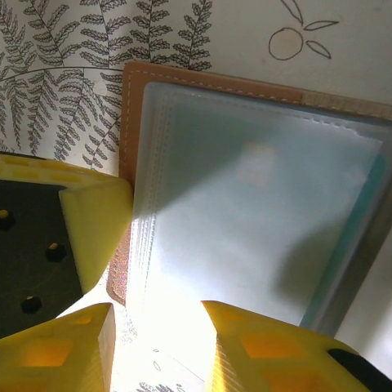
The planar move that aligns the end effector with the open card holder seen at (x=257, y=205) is 2.9 centimeters to the right and 3.0 centimeters up.
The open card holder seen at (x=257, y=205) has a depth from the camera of 9.3 centimeters.
